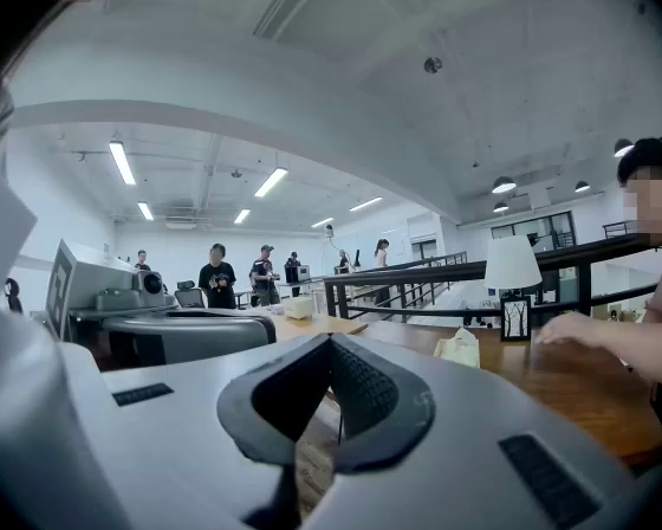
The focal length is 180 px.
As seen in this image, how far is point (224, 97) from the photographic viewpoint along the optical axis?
0.889m

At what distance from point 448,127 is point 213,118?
3.668 meters

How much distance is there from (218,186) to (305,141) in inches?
148.12

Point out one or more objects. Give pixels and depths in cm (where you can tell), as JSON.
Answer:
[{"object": "tissues", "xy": [463, 349], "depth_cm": 37.6}, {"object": "lamp", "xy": [511, 270]}]

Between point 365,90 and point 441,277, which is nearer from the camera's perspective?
point 441,277

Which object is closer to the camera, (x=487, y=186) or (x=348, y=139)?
(x=348, y=139)

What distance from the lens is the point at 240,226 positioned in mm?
5379

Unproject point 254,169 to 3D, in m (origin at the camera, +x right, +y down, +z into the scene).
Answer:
(-1.750, -2.144, 3.554)

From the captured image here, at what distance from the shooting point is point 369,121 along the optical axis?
200.8cm

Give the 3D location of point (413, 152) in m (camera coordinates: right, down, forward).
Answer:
(1.533, -2.067, 2.757)

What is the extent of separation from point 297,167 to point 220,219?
128.50 inches

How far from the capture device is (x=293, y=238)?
19.747 ft

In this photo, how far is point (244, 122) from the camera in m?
1.016

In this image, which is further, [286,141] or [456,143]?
[456,143]

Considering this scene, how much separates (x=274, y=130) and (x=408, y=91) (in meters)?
2.251

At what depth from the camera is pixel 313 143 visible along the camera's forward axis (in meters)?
1.456

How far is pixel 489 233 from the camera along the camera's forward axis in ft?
17.112

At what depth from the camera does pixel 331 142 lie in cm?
159.6
